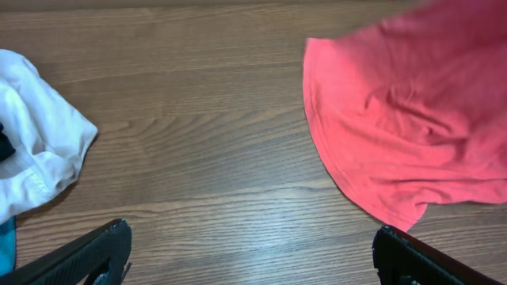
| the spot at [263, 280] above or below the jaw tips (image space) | below |
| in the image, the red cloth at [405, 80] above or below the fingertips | above |
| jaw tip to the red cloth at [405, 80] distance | 425 mm |
